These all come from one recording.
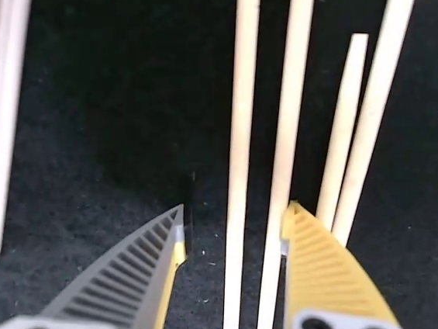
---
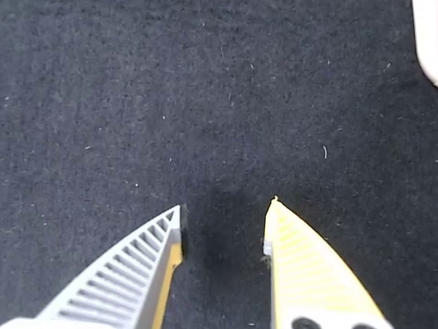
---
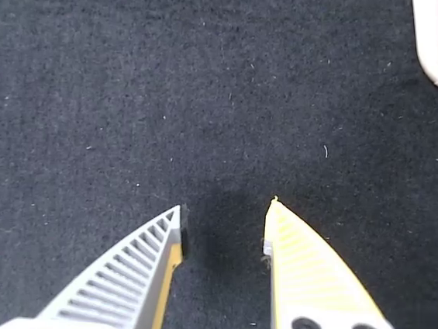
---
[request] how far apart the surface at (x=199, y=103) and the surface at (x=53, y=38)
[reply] Roughly 7.1 cm in a straight line.
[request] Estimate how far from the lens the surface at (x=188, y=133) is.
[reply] The depth is 14.8 cm.
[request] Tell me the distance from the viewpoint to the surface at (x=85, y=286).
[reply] Depth: 8.9 cm.
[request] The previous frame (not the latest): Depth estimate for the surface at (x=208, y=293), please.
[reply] It's roughly 14.2 cm from the lens.
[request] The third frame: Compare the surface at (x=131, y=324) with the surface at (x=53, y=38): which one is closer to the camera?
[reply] The surface at (x=131, y=324) is in front.
